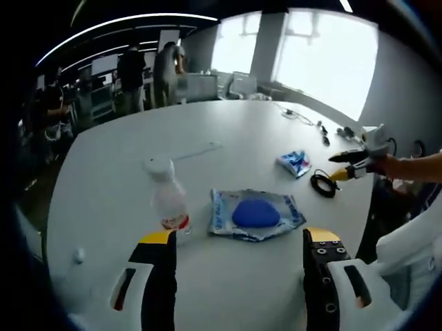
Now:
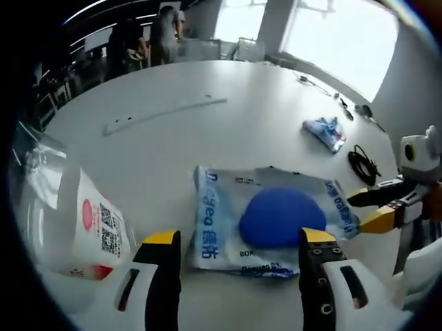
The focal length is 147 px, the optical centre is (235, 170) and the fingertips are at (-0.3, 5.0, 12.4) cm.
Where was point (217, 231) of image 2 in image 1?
[221, 217]
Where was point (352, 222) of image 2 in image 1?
[299, 217]
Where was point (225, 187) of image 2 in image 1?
[225, 199]
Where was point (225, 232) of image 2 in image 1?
[225, 218]
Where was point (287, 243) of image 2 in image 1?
[256, 226]
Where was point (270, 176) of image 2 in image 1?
[248, 193]
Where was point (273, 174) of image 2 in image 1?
[250, 193]
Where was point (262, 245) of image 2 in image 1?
[243, 225]
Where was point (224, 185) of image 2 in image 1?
[225, 198]
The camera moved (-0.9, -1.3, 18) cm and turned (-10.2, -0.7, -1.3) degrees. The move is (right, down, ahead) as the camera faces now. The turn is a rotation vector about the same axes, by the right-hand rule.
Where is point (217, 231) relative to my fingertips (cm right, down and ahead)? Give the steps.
Match in image 1: (221, 217)
Lens distortion: small
Without the rotation = (221, 217) rotated by (10.2, 0.7, 1.3) degrees = (223, 189)
Parallax in y = 189 - 231 = -42 px
Pixels from centre = 189 - 170 = 19 px
Depth = (focal length * move down - pixels from centre * move ahead) / parallax = (147 * (-1.3) - 19 * 18) / (-42) = (-191.1 - 342) / (-42) = -533.1 / (-42) = 12.7 cm
Right of the camera: about -1.7 cm
Down from the camera: about 5.7 cm
Offset = (right, down, depth) - fingertips = (-1.7, 5.7, 12.7) - (-0.3, 5.0, 12.4) = (-1.4, 0.7, 0.3) cm
Is that point where the fingertips would close? yes
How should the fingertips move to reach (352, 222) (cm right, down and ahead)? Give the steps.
Match in image 1: (299, 217)
Lens distortion: too large to triangulate
Depth by eye: about 14.3 cm
Right of the camera: about 15.9 cm
Down from the camera: about 7.1 cm
Offset = (right, down, depth) - fingertips = (15.9, 7.1, 14.3) - (-0.3, 5.0, 12.4) = (16.2, 2.1, 1.9) cm
Is that point where the fingertips would close? no
